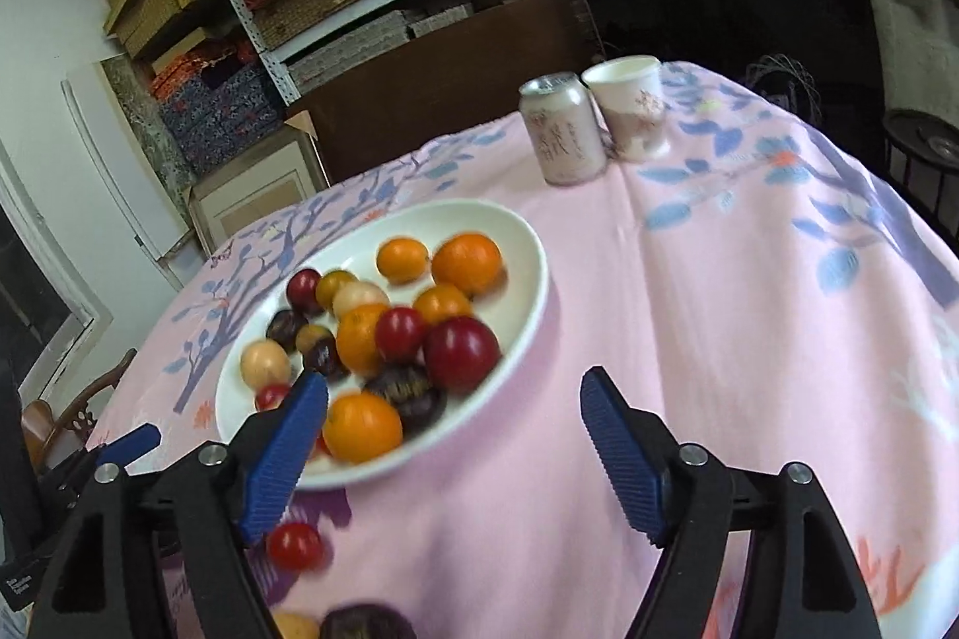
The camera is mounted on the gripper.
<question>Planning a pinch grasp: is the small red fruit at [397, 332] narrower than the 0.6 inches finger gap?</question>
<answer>No</answer>
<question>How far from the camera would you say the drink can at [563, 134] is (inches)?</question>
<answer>12.7 inches from the camera.</answer>
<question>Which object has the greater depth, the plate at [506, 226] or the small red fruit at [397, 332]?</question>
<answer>The plate, I'd say.</answer>
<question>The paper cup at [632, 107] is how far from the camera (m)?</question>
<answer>It's 0.302 meters away.</answer>
